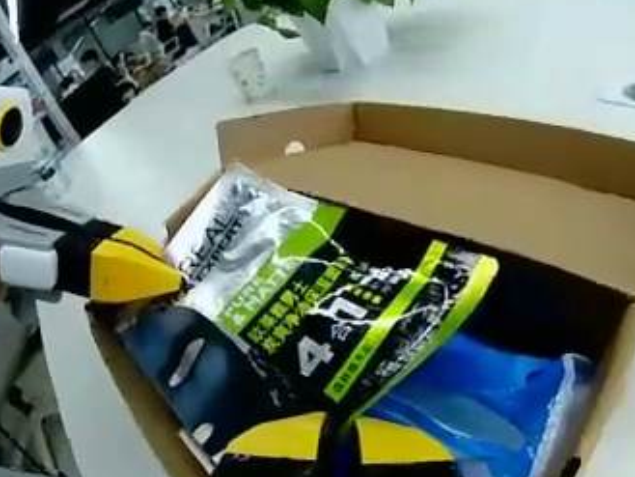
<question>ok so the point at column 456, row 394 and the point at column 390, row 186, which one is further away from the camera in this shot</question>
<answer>The point at column 390, row 186</answer>
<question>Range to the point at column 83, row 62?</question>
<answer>507.9 centimetres</answer>
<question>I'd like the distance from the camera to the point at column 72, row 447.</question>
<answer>28.4 centimetres</answer>
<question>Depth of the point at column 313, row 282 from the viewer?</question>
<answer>15.7 centimetres</answer>
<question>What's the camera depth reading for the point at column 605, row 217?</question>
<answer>18.5 centimetres</answer>
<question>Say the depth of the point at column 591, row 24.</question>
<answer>46.0 centimetres</answer>
